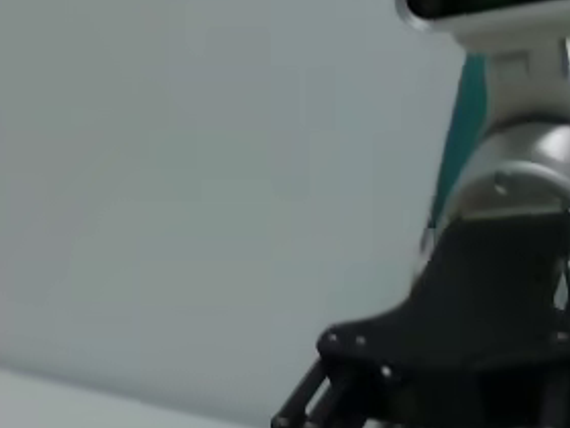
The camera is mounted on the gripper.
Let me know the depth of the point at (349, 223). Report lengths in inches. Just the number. 32
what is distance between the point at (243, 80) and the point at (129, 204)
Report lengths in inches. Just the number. 4
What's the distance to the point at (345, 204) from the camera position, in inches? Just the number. 32
